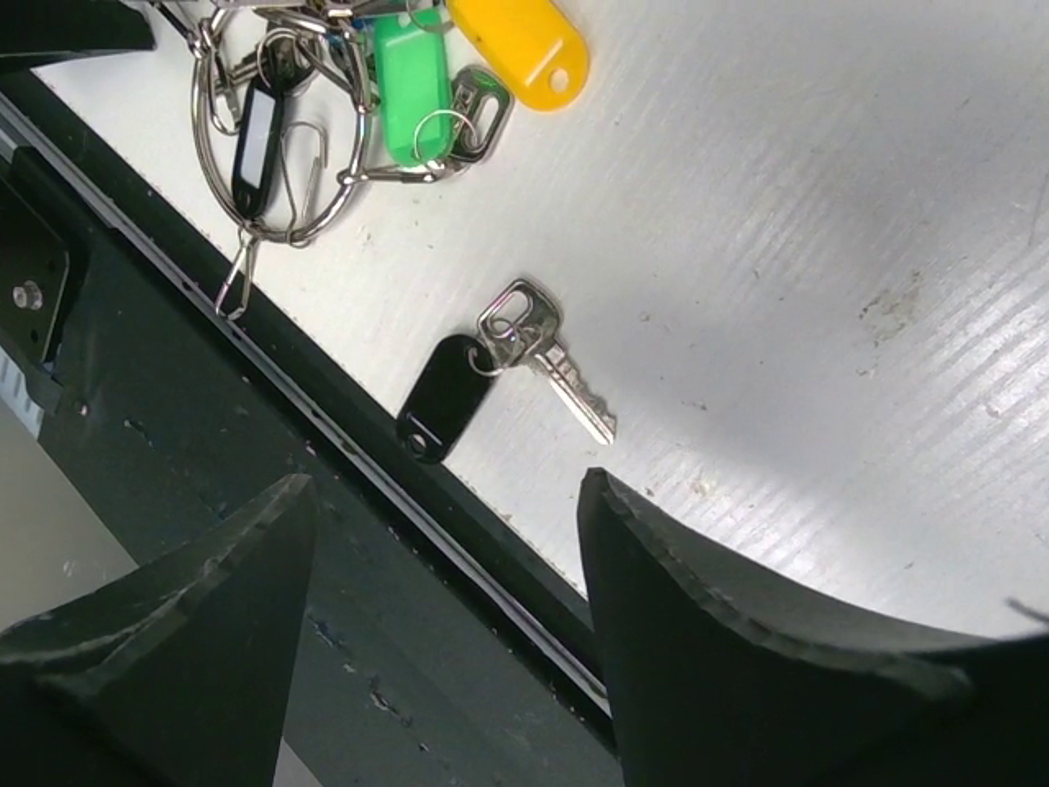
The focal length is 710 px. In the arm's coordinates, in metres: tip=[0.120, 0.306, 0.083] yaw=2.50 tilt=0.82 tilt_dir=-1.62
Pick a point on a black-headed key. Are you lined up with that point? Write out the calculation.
Black-headed key: at (448, 397)
Going straight down, the gripper lands at: (567, 416)
Offset right in the picture ≈ -0.038 m
Offset up in the picture ≈ 0.001 m
Picture right, in the arm's axes = (cos(yaw), sin(yaw)) = (cos(2.50), sin(2.50)) = (-0.801, 0.598)
Picture up, in the arm's axes = (-sin(yaw), cos(yaw)) = (-0.598, -0.801)
Move = offset right · picture right + offset up · picture up = -0.038 · (-0.801, 0.598) + 0.001 · (-0.598, -0.801) = (0.030, -0.024) m
New position = tip + move = (0.120, 0.306) + (0.030, -0.024) = (0.150, 0.282) m
Length of the move = √(0.030² + (-0.024)²) = 0.038 m
Lined up (within 0.02 m)? 0.038 ≥ 0.02, so no
